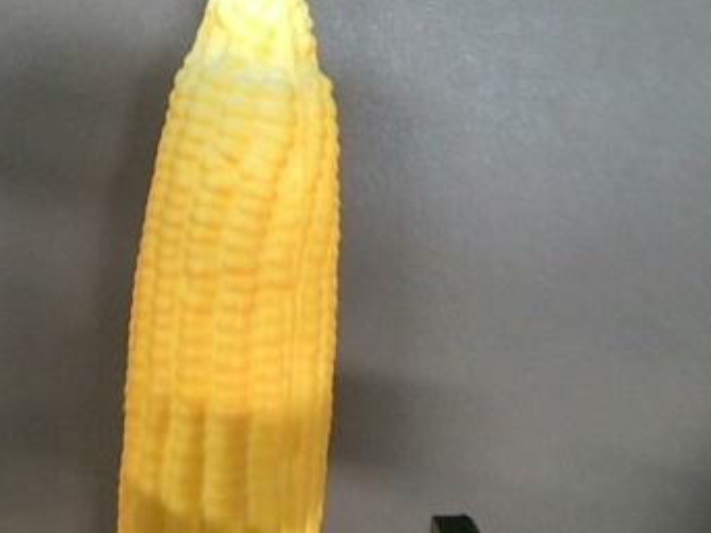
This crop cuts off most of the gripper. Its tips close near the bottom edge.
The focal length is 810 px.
(1) Please give the three-axis offset from the jaws to the corn at (233,322).
A. right by 0.8 cm; up by 4.3 cm; back by 0.1 cm B. right by 0.8 cm; down by 4.3 cm; back by 0.1 cm
Solution: A
